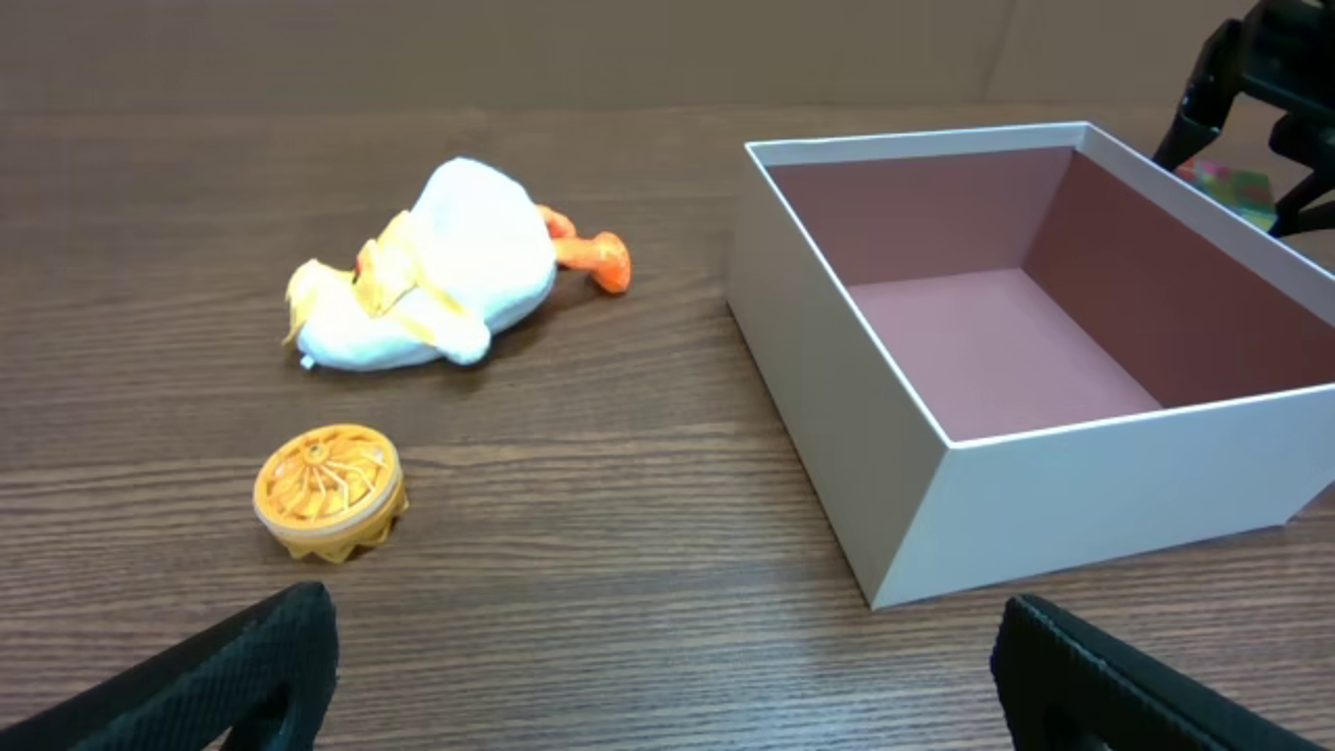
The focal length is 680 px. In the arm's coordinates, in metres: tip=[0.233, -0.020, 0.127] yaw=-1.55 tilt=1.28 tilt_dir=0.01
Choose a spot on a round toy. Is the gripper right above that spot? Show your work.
Round toy: at (330, 499)
Spot straight below the gripper: below the image
Offset right in the image ≈ -0.118 m
Offset up in the image ≈ 0.101 m
Image right, in the arm's axes = (cos(yaw), sin(yaw)) = (cos(-1.55), sin(-1.55)) = (0.021, -1.000)
Image up, in the arm's axes = (-sin(yaw), cos(yaw)) = (1.000, 0.021)
Move = offset right × image right + offset up × image up = -0.118 × (0.021, -1.000) + 0.101 × (1.000, 0.021) = (0.099, 0.120) m
Target = tip + move = (0.233, -0.020) + (0.099, 0.120) = (0.332, 0.100) m
Distance to move = √(0.099² + 0.120²) = 0.156 m
Lined up (within 0.02 m)? 0.156 ≥ 0.02, so no
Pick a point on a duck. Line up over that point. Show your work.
Duck: at (447, 280)
Spot straight below the gripper: below the image
Offset right in the image ≈ -0.096 m
Offset up in the image ≈ 0.204 m
Image right, in the arm's axes = (cos(yaw), sin(yaw)) = (cos(-1.55), sin(-1.55)) = (0.021, -1.000)
Image up, in the arm's axes = (-sin(yaw), cos(yaw)) = (1.000, 0.021)
Move = offset right × image right + offset up × image up = -0.096 × (0.021, -1.000) + 0.204 × (1.000, 0.021) = (0.202, 0.100) m
Target = tip + move = (0.233, -0.020) + (0.202, 0.100) = (0.435, 0.080) m
Distance to move = √(0.202² + 0.100²) = 0.225 m
Lined up to begin with (within 0.02 m)? 0.225 ≥ 0.02, so no
